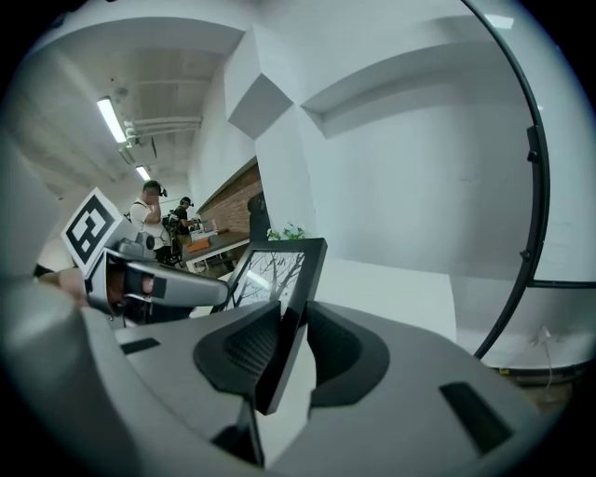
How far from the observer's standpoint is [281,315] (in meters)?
0.11

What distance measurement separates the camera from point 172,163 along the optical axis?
317.1cm

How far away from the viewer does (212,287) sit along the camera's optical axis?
0.408ft

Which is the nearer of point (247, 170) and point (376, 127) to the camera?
point (376, 127)

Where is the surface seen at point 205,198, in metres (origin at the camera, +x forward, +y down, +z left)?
(2.567, -0.718, 1.875)

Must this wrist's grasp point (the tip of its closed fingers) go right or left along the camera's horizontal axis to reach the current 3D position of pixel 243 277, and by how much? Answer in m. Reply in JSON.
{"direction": "left", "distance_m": 0.053}

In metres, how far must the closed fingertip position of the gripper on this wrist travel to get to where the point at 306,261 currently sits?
0.04

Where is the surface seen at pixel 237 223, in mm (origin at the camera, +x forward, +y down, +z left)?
(1957, -155, 865)

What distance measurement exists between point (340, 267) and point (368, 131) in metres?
0.61

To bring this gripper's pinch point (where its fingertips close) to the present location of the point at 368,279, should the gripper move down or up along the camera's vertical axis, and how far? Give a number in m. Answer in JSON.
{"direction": "down", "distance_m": 0.095}

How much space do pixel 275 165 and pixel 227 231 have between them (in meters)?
1.90

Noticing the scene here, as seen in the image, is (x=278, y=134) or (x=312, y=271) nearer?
(x=312, y=271)

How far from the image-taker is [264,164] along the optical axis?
80.6cm

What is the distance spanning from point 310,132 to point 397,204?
0.52m

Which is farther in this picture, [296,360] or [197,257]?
[197,257]

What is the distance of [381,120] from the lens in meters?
0.46

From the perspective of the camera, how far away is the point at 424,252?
0.49 m

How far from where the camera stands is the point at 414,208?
484 mm

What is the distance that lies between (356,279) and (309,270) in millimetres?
377

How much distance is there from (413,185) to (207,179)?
2751 mm

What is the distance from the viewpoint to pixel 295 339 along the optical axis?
10.2 centimetres

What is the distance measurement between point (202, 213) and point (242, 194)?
307.9cm

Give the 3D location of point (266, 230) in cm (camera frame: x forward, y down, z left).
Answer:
(107.6, -2.5, 23.0)

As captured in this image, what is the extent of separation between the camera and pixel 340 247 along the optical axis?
0.82m

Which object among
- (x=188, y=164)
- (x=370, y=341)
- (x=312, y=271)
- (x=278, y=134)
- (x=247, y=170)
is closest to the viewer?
(x=370, y=341)

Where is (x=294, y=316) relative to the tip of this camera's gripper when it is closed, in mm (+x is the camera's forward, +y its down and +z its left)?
(3, 17, -5)

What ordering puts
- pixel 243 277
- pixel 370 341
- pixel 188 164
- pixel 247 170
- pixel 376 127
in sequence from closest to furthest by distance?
pixel 370 341 → pixel 243 277 → pixel 376 127 → pixel 247 170 → pixel 188 164
